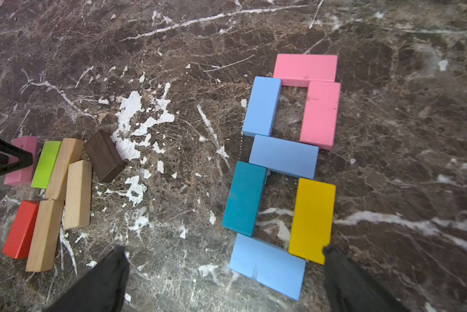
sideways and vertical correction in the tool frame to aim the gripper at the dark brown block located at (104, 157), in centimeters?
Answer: The gripper should go 15.0cm to the left and 5.1cm down.
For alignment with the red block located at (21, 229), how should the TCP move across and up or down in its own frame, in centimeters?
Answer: The in-plane displacement from the gripper axis to the red block located at (21, 229) amounts to 25.8cm to the left and 13.0cm down.
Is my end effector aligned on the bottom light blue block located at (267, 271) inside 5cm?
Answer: No
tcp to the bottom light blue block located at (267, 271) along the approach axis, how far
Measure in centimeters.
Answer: That'd be 5.2cm.
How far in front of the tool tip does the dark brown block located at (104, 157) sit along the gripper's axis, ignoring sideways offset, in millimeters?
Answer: 162mm in the pointing direction.
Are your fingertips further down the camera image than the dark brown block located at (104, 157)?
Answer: Yes.
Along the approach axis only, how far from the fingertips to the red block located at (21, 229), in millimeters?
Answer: Close to 128mm.
